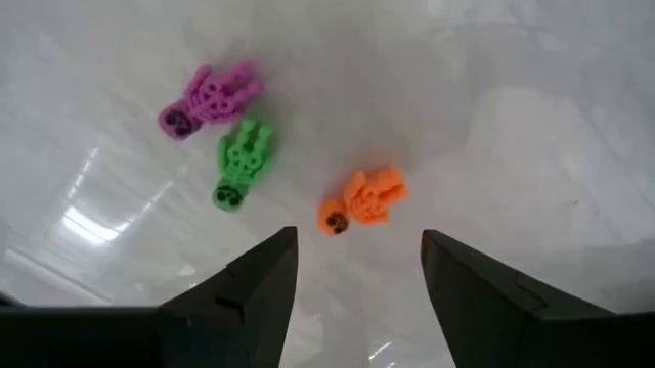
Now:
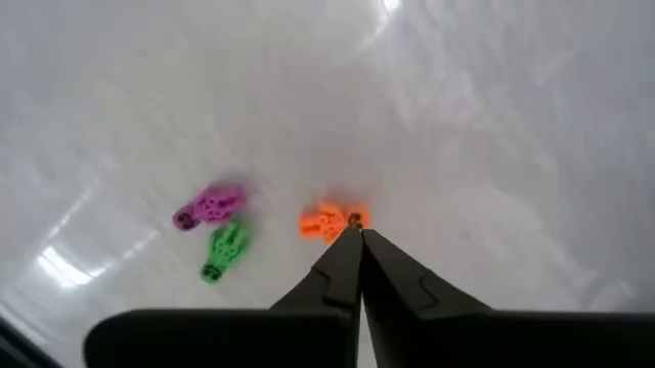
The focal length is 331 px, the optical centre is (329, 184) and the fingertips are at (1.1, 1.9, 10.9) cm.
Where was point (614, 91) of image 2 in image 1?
out of view
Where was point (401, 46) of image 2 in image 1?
out of view
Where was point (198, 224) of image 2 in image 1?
[198, 127]
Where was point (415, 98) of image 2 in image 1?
out of view
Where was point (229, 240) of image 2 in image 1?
[247, 146]
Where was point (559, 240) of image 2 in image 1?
out of view
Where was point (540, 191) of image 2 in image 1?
out of view
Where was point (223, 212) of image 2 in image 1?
[232, 102]
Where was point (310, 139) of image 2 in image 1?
out of view
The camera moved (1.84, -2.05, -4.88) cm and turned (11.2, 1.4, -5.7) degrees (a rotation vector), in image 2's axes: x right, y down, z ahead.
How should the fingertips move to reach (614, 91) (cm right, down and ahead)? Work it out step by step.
Match in image 1: out of view, so can't triangulate
Estimated depth ≈ 14.7 cm
Right of the camera ≈ 12.8 cm
Down from the camera ≈ -4.2 cm
Offset = (right, down, depth) - fingertips = (12.8, -4.2, 14.7) - (1.1, 1.9, 10.9) = (11.7, -6.1, 3.8) cm
If I closed now, would that point be between the fingertips? no
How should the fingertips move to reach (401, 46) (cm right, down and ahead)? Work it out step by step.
Match in image 1: out of view, so can't triangulate
Estimated depth ≈ 14.4 cm
Right of the camera = (x - centre x) * depth / focal length = (401 - 329) * 14.4 / 331 = 3.1 cm
Down from the camera = (y - centre y) * depth / focal length = (46 - 184) * 14.4 / 331 = -6.0 cm
Offset = (right, down, depth) - fingertips = (3.1, -6.0, 14.4) - (1.1, 1.9, 10.9) = (2.0, -7.9, 3.5) cm
If I closed now, would that point be between the fingertips? no
